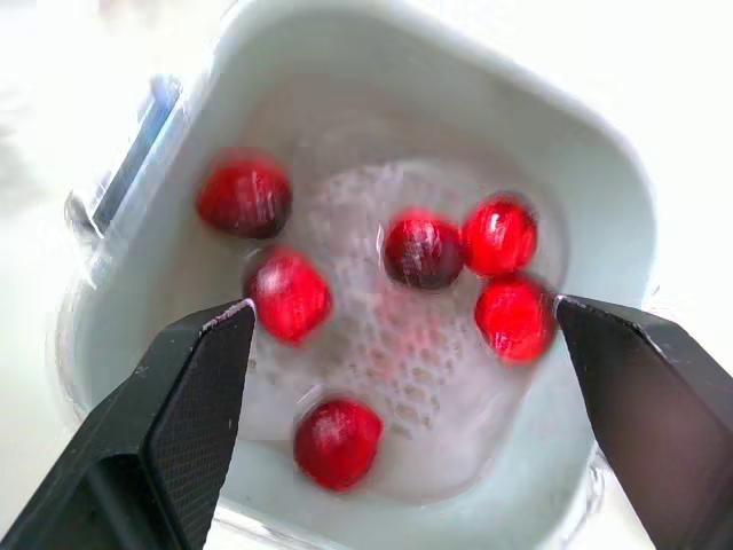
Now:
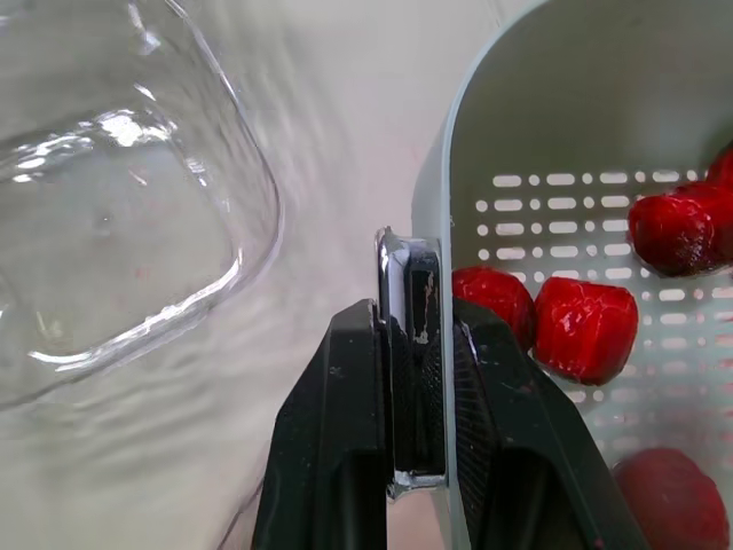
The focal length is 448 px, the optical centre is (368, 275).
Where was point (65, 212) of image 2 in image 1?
out of view
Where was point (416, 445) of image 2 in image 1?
moved
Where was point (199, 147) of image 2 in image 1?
out of view
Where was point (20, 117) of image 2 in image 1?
out of view
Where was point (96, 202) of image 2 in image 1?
out of view
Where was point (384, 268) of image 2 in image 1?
moved
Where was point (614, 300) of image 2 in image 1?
moved
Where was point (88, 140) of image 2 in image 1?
out of view
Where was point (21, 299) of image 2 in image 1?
out of view
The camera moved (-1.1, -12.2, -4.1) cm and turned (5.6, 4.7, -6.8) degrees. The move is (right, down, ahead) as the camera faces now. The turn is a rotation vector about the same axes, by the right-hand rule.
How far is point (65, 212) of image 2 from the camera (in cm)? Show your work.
Same point in image 1: out of view, so can't triangulate
Depth by eye ≈ 23.0 cm
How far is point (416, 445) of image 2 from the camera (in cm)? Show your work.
Same point in image 1: it moved, so can't triangulate
Depth by eye ≈ 7.2 cm
